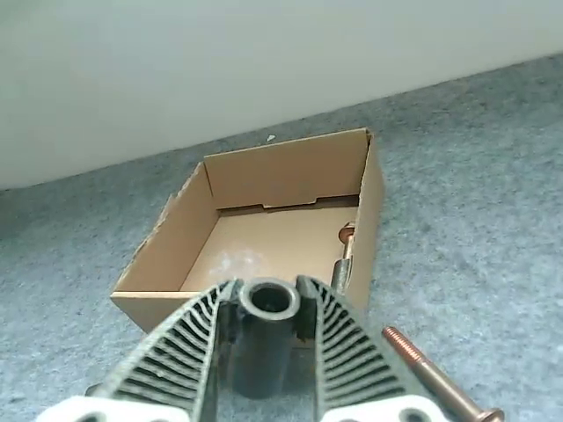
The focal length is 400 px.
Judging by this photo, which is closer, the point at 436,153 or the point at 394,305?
the point at 394,305

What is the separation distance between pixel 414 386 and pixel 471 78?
0.390 metres

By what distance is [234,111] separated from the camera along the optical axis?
18.89 inches

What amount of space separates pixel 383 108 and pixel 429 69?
0.059 metres

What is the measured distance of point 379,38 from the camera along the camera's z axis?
39.7 centimetres

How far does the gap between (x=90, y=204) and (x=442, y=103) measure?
1.390 feet

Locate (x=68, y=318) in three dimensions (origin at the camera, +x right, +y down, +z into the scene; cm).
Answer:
(-19.1, 9.2, 34.1)

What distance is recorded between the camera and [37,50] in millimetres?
470

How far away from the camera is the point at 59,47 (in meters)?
0.462

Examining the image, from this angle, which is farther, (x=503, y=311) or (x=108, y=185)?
(x=108, y=185)

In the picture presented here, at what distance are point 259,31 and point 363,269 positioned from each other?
0.968 feet

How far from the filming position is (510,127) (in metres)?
0.319

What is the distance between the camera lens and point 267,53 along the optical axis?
1.400 feet

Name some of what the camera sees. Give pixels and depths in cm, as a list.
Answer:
- box [290, 171]: 32.4 cm
- sleeve [261, 347]: 11.4 cm

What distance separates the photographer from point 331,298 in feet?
0.373

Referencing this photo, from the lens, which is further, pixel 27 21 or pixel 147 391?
pixel 27 21

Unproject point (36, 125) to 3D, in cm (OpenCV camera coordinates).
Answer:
(-35.1, -11.9, 54.8)

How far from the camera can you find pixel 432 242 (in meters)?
0.260
